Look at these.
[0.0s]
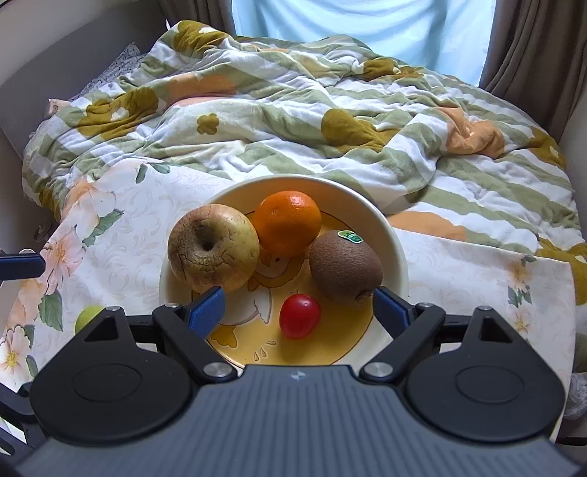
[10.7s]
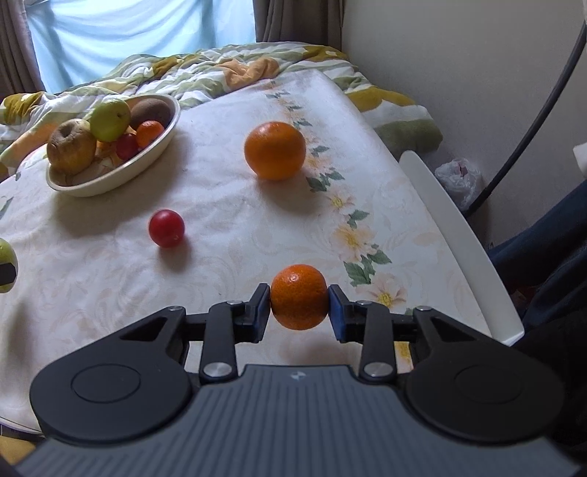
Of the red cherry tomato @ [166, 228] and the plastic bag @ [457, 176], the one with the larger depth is the plastic bag.
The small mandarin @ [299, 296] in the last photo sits 12.0 centimeters from the camera.
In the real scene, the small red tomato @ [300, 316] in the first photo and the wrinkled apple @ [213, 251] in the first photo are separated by 7.5 centimeters, point to point.
